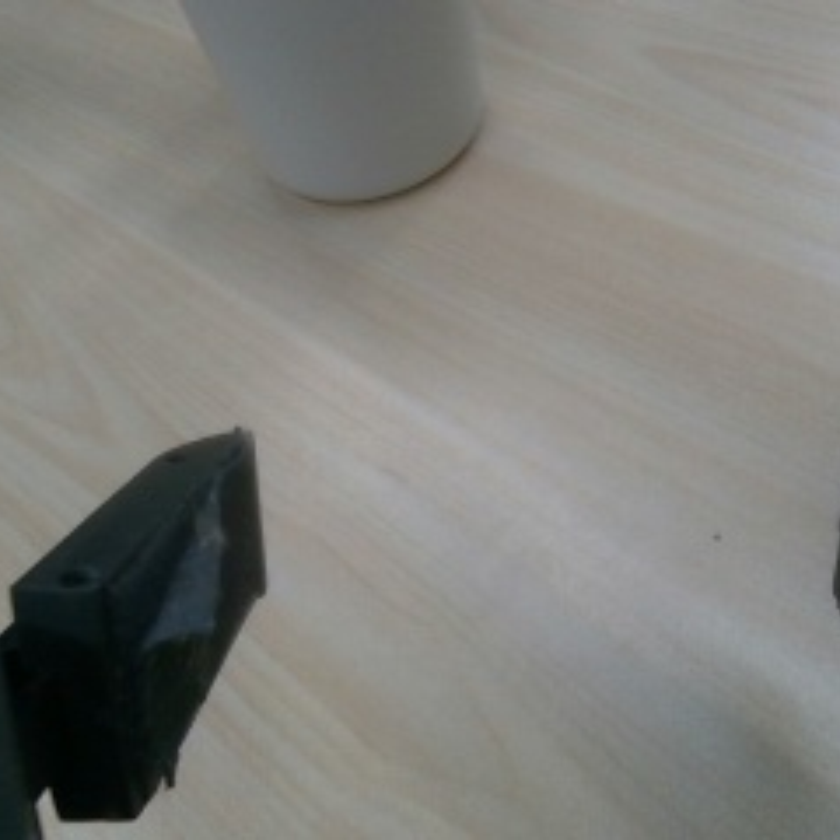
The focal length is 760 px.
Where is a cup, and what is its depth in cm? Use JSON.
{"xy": [348, 75], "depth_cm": 18.4}
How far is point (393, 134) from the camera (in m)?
0.200
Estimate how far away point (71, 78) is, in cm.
28.5
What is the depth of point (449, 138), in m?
0.213
